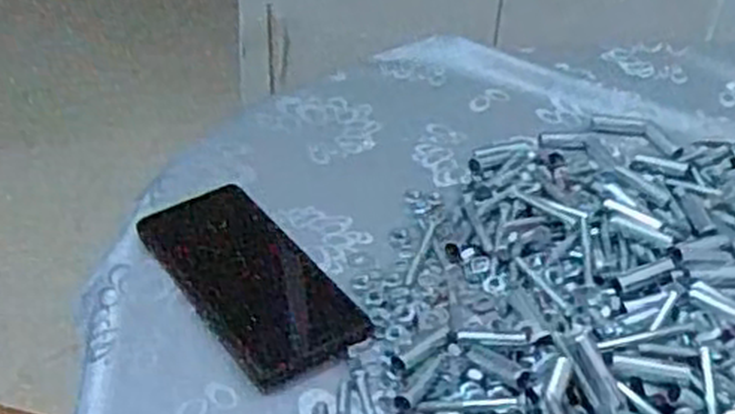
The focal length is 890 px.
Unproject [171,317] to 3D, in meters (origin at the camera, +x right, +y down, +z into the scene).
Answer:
(-0.115, 0.065, 0.526)

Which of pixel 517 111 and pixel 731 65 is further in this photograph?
pixel 731 65

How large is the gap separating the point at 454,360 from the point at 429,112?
26.1 cm

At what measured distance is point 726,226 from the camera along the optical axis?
22.04 inches

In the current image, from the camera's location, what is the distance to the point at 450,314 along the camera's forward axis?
1.732ft

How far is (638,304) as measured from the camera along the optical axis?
1.663ft

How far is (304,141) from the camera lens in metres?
0.661

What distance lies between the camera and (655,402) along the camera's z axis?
1.474 ft

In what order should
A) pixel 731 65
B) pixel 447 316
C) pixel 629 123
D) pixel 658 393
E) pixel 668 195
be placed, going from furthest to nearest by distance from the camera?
1. pixel 731 65
2. pixel 629 123
3. pixel 668 195
4. pixel 447 316
5. pixel 658 393

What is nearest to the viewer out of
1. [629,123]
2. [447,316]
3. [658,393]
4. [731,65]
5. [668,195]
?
[658,393]

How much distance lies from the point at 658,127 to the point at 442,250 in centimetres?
22.5

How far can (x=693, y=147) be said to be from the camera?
66.4 cm

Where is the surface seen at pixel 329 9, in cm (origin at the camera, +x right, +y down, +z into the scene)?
(-6.1, -31.7, 143.6)

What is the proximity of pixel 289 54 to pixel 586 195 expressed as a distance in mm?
892

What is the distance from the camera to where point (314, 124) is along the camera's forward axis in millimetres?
686

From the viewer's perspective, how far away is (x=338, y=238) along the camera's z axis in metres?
0.578

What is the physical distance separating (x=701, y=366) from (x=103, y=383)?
1.047 feet

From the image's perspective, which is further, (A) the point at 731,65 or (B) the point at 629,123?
(A) the point at 731,65

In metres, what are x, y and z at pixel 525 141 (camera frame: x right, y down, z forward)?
(0.116, -0.048, 0.658)

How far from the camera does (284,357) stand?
0.504 metres

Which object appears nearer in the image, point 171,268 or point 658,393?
point 658,393

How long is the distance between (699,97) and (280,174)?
346mm

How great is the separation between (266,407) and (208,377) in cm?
3.9
